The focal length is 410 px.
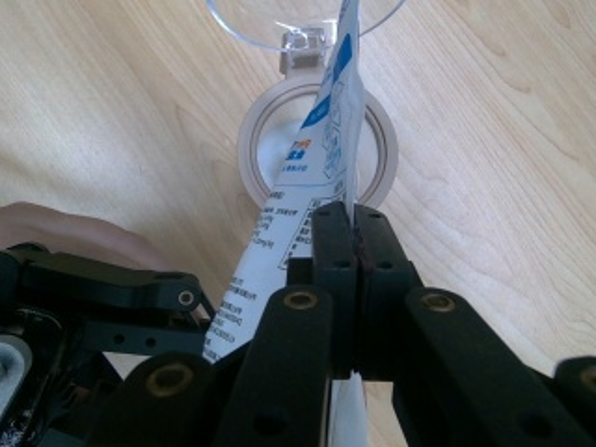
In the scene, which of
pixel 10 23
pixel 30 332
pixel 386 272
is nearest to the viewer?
pixel 386 272

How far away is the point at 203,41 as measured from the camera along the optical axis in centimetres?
28.8

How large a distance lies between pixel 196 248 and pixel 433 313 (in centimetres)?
23.5

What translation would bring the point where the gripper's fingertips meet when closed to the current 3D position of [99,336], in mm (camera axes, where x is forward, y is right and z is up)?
(11, -72, -27)

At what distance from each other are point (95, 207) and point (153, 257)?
121 mm

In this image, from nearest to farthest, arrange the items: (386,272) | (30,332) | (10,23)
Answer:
(386,272)
(30,332)
(10,23)

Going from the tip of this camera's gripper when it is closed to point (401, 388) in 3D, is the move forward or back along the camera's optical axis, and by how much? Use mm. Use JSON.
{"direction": "back", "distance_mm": 35}

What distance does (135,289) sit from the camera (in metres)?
0.120

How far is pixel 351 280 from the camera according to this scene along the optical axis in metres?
0.081

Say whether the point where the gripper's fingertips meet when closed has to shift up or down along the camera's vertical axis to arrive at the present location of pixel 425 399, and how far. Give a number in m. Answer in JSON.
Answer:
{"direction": "down", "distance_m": 0.023}

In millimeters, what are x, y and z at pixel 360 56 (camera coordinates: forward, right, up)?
(293, 46, 122)

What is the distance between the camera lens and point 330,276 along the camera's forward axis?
0.080 metres

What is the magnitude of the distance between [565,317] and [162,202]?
308mm

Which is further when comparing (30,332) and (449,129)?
(449,129)

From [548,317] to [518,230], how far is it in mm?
70

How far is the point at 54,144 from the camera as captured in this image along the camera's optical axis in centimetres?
28.2

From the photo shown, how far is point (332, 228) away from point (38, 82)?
0.280 meters

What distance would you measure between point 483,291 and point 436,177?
9.1 cm

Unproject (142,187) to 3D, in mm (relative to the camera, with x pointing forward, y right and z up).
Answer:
(284, -107, 25)

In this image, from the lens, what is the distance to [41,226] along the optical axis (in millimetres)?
177

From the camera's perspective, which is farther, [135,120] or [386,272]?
[135,120]

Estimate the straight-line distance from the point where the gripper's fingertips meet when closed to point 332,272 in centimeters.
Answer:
3.2

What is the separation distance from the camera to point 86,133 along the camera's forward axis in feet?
0.929

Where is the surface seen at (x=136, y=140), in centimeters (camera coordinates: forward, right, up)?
(28.4, -11.2, 5.8)

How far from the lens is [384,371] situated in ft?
0.275

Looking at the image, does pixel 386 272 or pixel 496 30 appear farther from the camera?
pixel 496 30

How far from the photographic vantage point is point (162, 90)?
286 mm
